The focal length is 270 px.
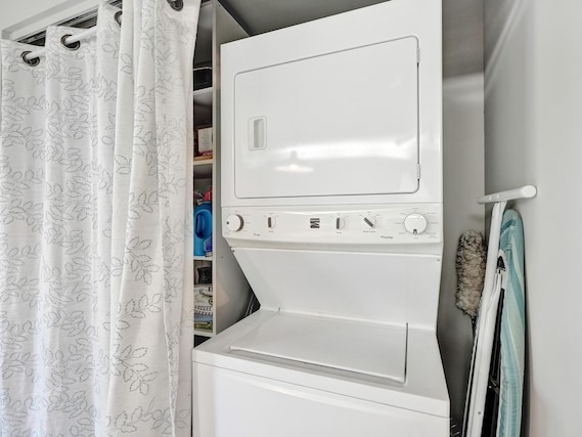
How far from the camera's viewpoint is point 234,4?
1.64m

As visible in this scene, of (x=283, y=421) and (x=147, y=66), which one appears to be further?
(x=147, y=66)

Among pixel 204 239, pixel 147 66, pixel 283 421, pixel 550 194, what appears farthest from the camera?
pixel 204 239

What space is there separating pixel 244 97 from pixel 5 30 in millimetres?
1922

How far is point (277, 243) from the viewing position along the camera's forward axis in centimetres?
130

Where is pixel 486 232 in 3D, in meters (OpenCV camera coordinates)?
(1.14, 0.08, 1.58)

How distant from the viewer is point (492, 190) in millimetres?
1455

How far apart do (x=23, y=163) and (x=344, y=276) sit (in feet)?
6.87

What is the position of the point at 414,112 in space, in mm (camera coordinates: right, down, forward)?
(470, -403, 1034)

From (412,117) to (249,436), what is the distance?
4.46ft

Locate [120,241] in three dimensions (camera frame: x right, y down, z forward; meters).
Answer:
(-0.75, 0.10, 1.22)

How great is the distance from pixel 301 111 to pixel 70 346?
6.08ft

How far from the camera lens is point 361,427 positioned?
2.87ft

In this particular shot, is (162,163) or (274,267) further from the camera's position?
(274,267)

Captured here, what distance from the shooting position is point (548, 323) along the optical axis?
83 cm

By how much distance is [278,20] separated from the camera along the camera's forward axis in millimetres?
1783

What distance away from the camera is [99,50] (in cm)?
141

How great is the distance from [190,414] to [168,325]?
0.43m

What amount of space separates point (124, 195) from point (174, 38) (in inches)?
29.5

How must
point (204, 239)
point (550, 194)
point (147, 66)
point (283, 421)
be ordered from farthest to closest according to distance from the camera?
1. point (204, 239)
2. point (147, 66)
3. point (283, 421)
4. point (550, 194)

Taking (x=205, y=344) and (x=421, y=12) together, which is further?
(x=205, y=344)

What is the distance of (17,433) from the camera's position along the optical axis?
1.72 m

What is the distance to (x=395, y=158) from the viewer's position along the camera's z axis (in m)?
1.06
